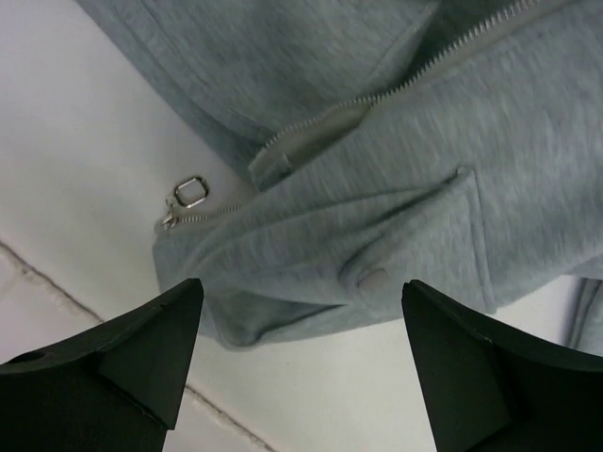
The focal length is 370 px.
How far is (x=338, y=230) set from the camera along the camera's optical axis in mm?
166

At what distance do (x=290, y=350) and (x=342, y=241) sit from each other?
158 mm

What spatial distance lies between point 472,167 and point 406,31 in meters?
0.085

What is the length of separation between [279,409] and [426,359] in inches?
9.12

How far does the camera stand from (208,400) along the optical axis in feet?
1.036

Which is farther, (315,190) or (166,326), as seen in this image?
(315,190)

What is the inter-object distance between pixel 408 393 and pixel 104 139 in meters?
0.297

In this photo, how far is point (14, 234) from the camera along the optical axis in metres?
0.264

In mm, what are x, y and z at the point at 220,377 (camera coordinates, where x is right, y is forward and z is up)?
(-72, 306, -121)

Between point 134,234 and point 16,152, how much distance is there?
9.0cm

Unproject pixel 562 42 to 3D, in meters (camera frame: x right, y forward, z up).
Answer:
(0.092, 0.133, 0.068)

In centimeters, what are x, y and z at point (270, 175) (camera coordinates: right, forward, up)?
(-1.9, 19.0, 2.8)

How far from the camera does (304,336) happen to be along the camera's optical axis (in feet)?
0.804

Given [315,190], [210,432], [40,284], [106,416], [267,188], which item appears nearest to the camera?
[106,416]

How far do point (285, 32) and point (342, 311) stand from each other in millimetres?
163

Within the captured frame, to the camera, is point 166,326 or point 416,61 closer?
point 166,326

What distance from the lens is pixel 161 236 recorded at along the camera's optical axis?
0.260m

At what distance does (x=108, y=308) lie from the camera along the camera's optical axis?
0.285 m

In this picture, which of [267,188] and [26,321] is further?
[26,321]

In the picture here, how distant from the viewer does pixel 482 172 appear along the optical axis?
0.152 m

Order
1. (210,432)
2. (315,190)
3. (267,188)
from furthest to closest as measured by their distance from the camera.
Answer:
(210,432), (267,188), (315,190)

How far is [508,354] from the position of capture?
0.249 feet

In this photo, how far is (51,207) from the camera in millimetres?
256
